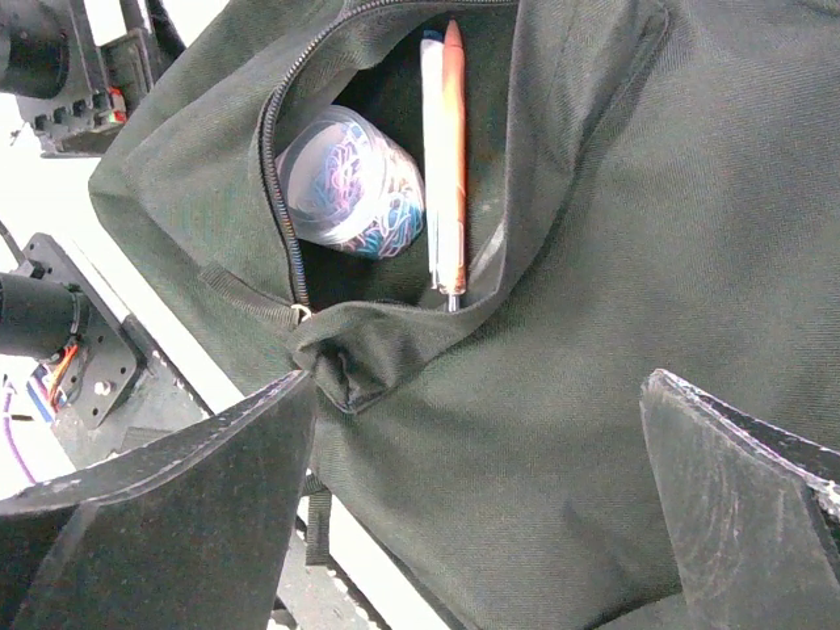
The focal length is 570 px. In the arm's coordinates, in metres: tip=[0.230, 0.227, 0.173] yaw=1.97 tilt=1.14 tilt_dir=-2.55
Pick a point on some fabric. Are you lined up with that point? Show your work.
Fabric: at (751, 229)
Spot straight below the gripper: (573, 406)
Error right in the picture ~ 0.075 m
Error up in the picture ~ 0.062 m
Picture right, in the arm's axes = (cos(yaw), sin(yaw)) = (cos(1.97), sin(1.97)) = (-0.389, 0.921)
Picture up, in the arm's axes = (-sin(yaw), cos(yaw)) = (-0.921, -0.389)
Move = error right * picture right + error up * picture up = 0.075 * (-0.389, 0.921) + 0.062 * (-0.921, -0.389) = (-0.086, 0.045) m
Target = tip + move = (0.230, 0.227) + (-0.086, 0.045) = (0.144, 0.272) m
Distance to move = sqrt((-0.086)**2 + 0.045**2) = 0.097 m
Lined up (within 0.02 m)? 0.097 >= 0.02, so no
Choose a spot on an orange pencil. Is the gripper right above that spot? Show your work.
Orange pencil: at (450, 222)
Spot straight below the gripper: (573, 406)
Error right in the picture ~ -0.047 m
Error up in the picture ~ 0.082 m
Picture right, in the arm's axes = (cos(yaw), sin(yaw)) = (cos(1.97), sin(1.97)) = (-0.389, 0.921)
Picture up, in the arm's axes = (-sin(yaw), cos(yaw)) = (-0.921, -0.389)
Move = error right * picture right + error up * picture up = -0.047 * (-0.389, 0.921) + 0.082 * (-0.921, -0.389) = (-0.057, -0.075) m
Target = tip + move = (0.230, 0.227) + (-0.057, -0.075) = (0.173, 0.152) m
Distance to move = sqrt((-0.057)**2 + (-0.075)**2) = 0.094 m
Lined up (within 0.02 m)? 0.094 >= 0.02, so no
